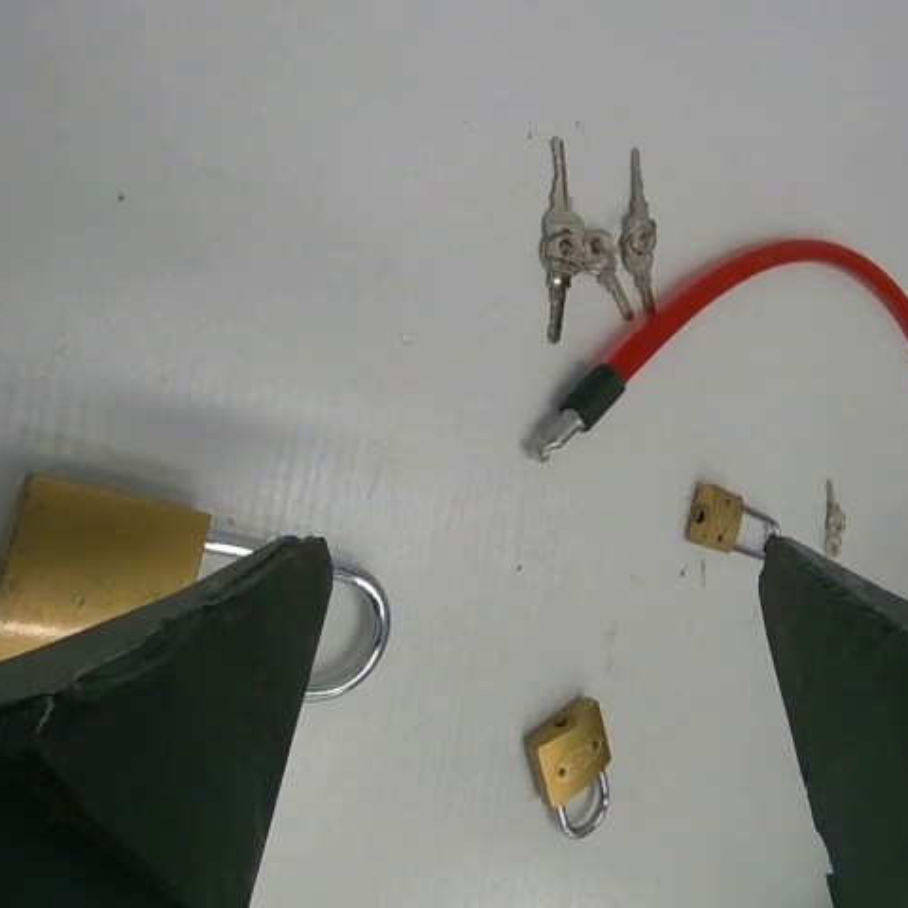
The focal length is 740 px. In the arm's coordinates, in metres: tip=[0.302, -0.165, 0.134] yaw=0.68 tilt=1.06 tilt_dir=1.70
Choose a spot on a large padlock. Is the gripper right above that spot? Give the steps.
Large padlock: at (91, 553)
Going straight down, the gripper lands at: (297, 506)
Error right in the picture ≈ -0.060 m
Error up in the picture ≈ -0.006 m
Picture right, in the arm's axes = (cos(yaw), sin(yaw)) = (cos(0.68), sin(0.68)) = (0.778, 0.629)
Picture up, in the arm's axes = (-sin(yaw), cos(yaw)) = (-0.629, 0.778)
Move = error right · picture right + error up · picture up = -0.060 · (0.778, 0.629) + (-0.006) · (-0.629, 0.778) = (-0.043, -0.042) m
Goal = tip + move = (0.302, -0.165) + (-0.043, -0.042) = (0.259, -0.207) m
Distance to move = √((-0.043)² + (-0.042)²) = 0.060 m
Lined up (within 0.02 m)? 0.060 ≥ 0.02, so no
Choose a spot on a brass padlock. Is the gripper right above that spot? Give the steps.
Brass padlock: at (566, 748)
Going straight down, the gripper lands at: (297, 506)
Error right in the picture ≈ 0.110 m
Error up in the picture ≈ -0.106 m
Picture right, in the arm's axes = (cos(yaw), sin(yaw)) = (cos(0.68), sin(0.68)) = (0.778, 0.629)
Picture up, in the arm's axes = (-sin(yaw), cos(yaw)) = (-0.629, 0.778)
Move = error right · picture right + error up · picture up = 0.110 · (0.778, 0.629) + (-0.106) · (-0.629, 0.778) = (0.152, -0.013) m
Goal = tip + move = (0.302, -0.165) + (0.152, -0.013) = (0.454, -0.178) m
Distance to move = √(0.152² + (-0.013)²) = 0.153 m
Lined up (within 0.02 m)? 0.153 ≥ 0.02, so no
